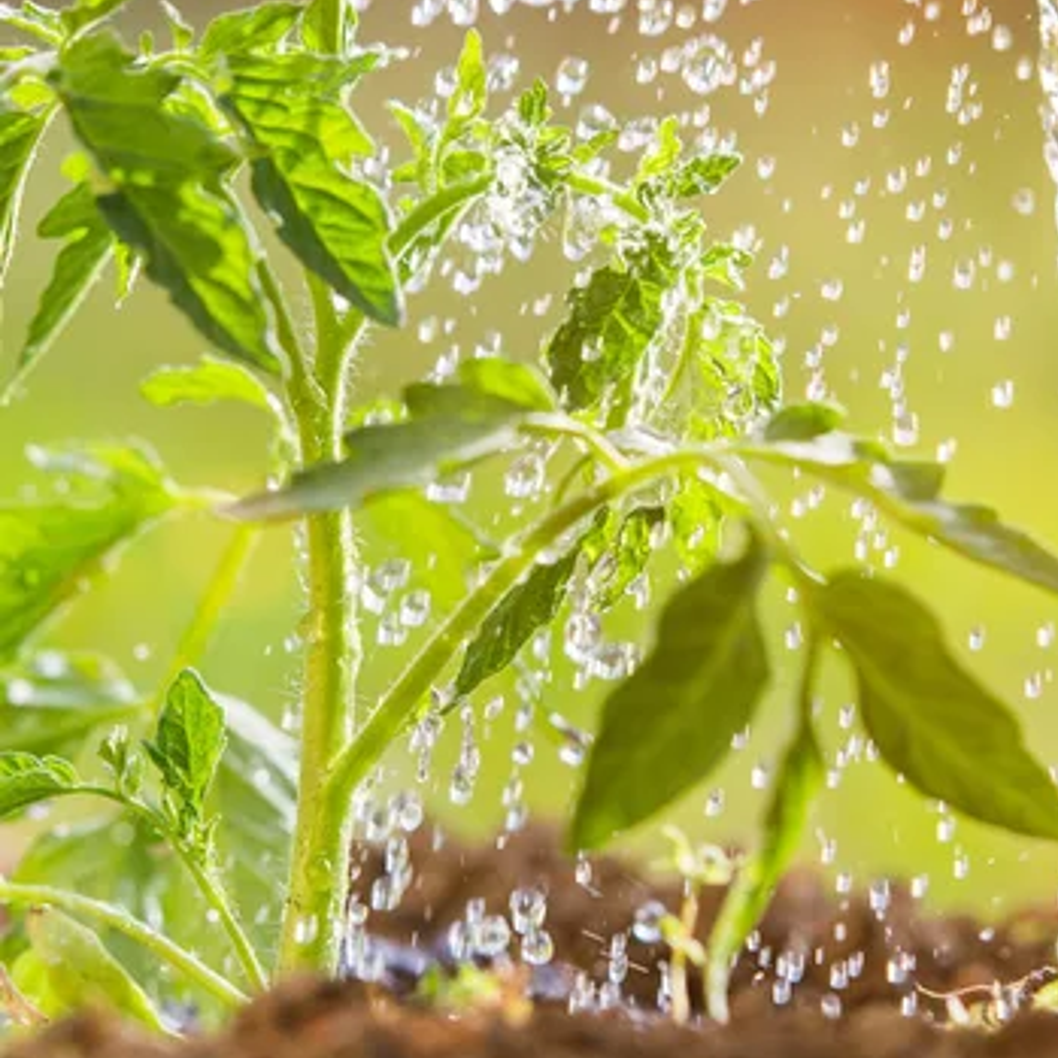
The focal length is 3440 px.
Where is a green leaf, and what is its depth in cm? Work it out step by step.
Location: (168, 192)
Opposite edges: (86, 37), (268, 371)
Apparent size = sqrt((268 - 86)^2 + (371 - 37)^2) = 380 px
True size ≈ 5.0 cm
Depth = focal length * true size / apparent size = 3440 * 5.0 / 380 = 45.3 cm
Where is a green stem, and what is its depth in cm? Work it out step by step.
Location: (322, 671)
Opposite edges: (316, 968), (328, 295)
Apparent size = sqrt((328 - 316)^2 + (968 - 295)^2) = 673 px
True size ≈ 9.8 cm
Depth = focal length * true size / apparent size = 3440 * 9.8 / 673 = 50.1 cm
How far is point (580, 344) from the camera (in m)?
0.51
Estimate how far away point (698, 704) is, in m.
0.43
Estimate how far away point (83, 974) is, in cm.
50.4
